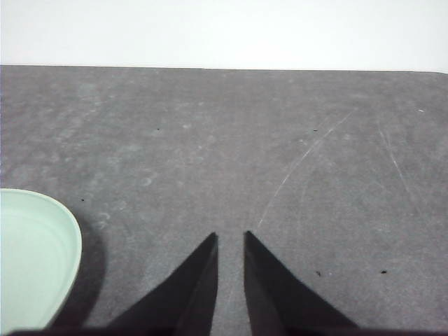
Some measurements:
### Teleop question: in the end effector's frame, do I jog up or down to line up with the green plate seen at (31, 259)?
down

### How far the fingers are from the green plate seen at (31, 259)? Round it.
roughly 21 centimeters

